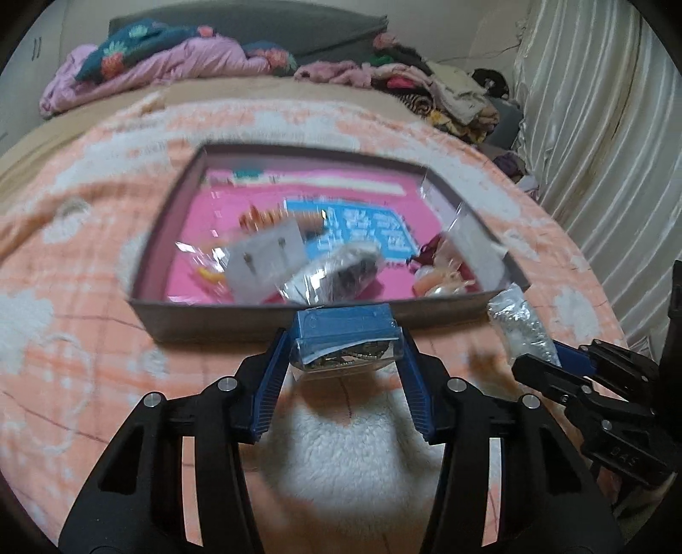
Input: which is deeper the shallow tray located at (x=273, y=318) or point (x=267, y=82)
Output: Point (x=267, y=82)
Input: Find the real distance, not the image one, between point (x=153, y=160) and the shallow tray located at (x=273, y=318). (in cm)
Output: ~30.0 centimetres
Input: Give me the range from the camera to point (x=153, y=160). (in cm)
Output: ~25.8 centimetres
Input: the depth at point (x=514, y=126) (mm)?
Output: ~1368 millimetres
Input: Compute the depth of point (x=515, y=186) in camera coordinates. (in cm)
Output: ~53.3 centimetres
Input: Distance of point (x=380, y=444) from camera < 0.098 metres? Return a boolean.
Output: False
